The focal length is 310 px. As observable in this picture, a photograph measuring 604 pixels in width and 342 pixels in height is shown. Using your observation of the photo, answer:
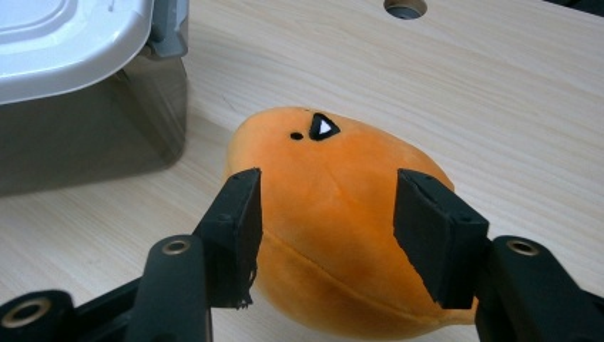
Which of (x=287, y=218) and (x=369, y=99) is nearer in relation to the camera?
(x=287, y=218)

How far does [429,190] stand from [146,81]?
0.584 ft

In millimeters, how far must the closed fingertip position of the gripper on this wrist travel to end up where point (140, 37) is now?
127

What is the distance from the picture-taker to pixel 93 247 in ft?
0.771

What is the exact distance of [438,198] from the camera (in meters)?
0.078

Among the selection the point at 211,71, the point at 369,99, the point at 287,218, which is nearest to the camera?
the point at 287,218

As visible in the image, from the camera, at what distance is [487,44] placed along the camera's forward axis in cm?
32.7

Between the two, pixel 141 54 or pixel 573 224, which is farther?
pixel 573 224

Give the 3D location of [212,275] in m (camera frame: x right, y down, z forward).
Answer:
(-0.021, 0.025, 0.073)

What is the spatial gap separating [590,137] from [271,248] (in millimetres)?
311

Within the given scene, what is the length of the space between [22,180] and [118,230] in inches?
3.45

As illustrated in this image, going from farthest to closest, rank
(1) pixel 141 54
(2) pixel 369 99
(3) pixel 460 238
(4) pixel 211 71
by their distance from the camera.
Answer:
1. (4) pixel 211 71
2. (2) pixel 369 99
3. (1) pixel 141 54
4. (3) pixel 460 238

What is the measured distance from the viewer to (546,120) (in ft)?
0.917

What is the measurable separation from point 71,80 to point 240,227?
13.4 centimetres

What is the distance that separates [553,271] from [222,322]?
0.197 m

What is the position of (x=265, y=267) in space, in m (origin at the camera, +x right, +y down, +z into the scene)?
(-0.014, 0.039, 0.125)

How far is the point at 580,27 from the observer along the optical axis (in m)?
0.336

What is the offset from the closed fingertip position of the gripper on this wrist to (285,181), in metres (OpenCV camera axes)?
(-0.015, -0.002, 0.011)

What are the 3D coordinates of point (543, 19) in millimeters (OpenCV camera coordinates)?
(270, -169, 344)

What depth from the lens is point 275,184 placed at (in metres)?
0.126

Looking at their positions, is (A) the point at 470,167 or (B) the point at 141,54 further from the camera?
(A) the point at 470,167

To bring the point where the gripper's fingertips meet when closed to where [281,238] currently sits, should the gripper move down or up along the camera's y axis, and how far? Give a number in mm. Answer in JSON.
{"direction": "down", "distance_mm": 18}

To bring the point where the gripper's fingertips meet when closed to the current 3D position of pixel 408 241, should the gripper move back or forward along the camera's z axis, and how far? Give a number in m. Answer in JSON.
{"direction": "back", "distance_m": 0.025}

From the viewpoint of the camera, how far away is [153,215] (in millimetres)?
246

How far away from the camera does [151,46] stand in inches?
7.03

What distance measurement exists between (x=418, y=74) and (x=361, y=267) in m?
0.261

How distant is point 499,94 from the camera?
0.295 metres
